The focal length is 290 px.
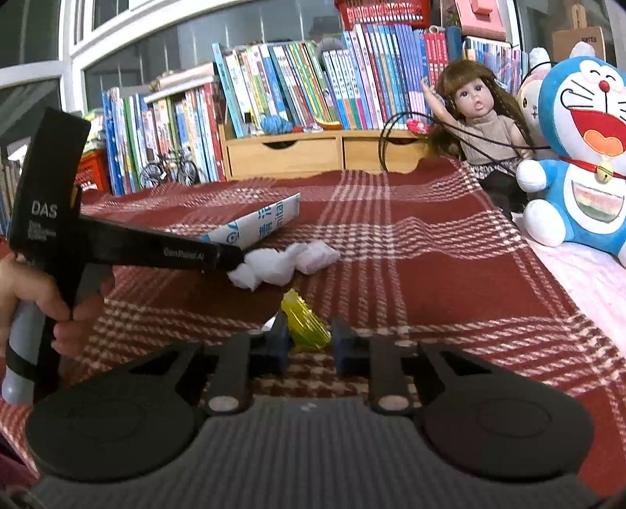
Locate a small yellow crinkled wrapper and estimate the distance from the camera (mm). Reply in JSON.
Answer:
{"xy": [305, 323], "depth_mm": 135}

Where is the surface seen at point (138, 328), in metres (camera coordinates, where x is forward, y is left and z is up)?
(0.192, 0.130, -0.061)

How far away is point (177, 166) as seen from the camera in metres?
0.653

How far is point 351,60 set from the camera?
0.493 meters

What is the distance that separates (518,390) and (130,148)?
2.759 ft

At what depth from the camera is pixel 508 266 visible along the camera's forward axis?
0.217m

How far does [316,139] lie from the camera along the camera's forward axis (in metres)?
0.564

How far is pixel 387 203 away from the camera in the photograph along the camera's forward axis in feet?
1.251

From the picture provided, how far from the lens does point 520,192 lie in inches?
12.80

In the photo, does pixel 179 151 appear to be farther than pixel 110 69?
No

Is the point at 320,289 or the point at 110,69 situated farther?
the point at 110,69

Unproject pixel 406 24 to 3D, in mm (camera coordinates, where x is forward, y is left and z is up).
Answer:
(457, -206, 475)

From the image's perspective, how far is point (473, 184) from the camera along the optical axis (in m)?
0.372

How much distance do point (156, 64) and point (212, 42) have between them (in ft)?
0.776

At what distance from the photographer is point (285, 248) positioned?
11.52 inches

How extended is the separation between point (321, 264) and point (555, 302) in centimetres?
20.4

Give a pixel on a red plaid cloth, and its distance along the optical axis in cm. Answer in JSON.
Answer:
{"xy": [430, 251], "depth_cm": 25.2}

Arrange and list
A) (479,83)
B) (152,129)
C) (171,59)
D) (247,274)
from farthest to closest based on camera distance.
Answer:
(171,59), (152,129), (479,83), (247,274)

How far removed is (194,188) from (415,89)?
1.646ft
